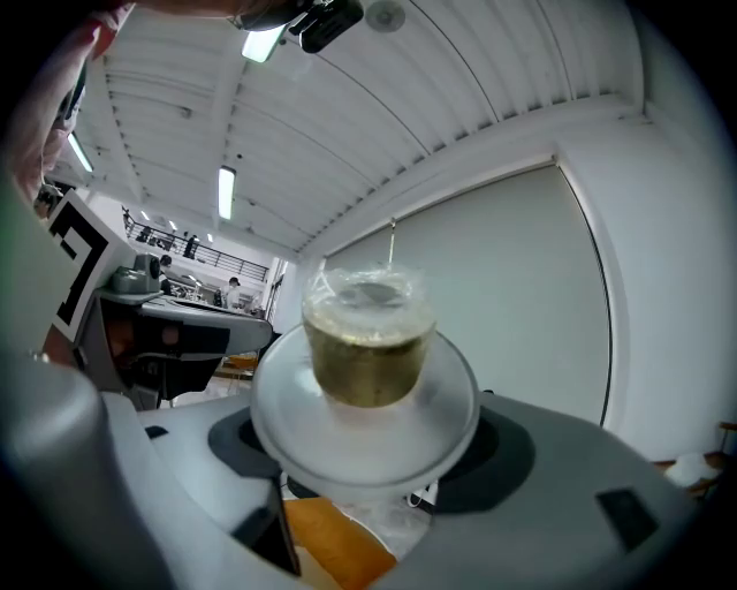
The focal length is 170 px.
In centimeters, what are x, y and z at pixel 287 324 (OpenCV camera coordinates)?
(-156.8, 51.4, 308.0)

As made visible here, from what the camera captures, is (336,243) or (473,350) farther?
(336,243)

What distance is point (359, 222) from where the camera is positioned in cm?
214.4

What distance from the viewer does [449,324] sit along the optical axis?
1137mm

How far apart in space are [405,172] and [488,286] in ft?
4.54

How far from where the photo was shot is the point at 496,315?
3.021 ft

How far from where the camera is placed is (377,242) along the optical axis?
80.44 inches

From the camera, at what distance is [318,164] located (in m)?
1.54

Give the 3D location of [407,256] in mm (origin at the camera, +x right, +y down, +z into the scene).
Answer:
(353, -390, 1612)

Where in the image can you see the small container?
(365, 370)

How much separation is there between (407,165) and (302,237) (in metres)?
2.30

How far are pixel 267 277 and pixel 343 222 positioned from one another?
20.647 ft

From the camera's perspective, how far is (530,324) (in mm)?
763

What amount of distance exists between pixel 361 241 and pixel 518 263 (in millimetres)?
1871

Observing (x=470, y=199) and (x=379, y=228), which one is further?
(x=379, y=228)

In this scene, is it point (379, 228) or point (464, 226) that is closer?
point (464, 226)

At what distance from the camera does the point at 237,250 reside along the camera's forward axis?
6337 mm

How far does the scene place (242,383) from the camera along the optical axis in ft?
7.16
